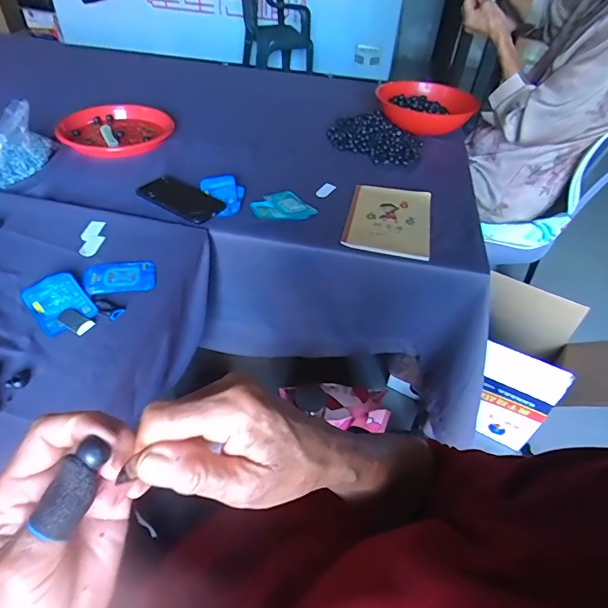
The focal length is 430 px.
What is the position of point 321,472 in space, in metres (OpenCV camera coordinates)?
(0.010, 0.095, 0.244)

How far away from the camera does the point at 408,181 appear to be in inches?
35.52

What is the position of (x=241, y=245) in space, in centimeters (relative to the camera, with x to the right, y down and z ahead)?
(-10.7, -10.0, 74.1)

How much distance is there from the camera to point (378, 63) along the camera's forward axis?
8.015ft

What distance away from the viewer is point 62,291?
58.0 cm

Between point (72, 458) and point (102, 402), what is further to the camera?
point (102, 402)

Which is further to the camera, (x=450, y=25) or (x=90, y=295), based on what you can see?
(x=450, y=25)

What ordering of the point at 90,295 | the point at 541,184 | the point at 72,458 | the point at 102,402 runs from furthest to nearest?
the point at 541,184
the point at 90,295
the point at 102,402
the point at 72,458

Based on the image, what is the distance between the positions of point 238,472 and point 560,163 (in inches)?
42.77

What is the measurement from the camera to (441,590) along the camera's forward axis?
0.214m

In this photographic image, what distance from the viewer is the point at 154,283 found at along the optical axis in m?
0.609

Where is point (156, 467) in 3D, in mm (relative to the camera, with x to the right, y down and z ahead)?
(-70, 78, 206)

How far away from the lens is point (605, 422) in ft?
3.788

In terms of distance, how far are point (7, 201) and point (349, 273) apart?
22.97 inches

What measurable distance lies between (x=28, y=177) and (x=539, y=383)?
3.548ft

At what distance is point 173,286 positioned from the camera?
0.618 metres

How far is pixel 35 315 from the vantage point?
0.554 meters

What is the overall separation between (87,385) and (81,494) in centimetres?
31.1

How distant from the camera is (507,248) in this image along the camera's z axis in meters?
1.095

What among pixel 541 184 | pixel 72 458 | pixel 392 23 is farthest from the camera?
pixel 392 23

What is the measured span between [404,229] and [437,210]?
0.083m

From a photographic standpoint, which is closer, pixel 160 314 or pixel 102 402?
pixel 102 402

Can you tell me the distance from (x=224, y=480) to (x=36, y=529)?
86 mm
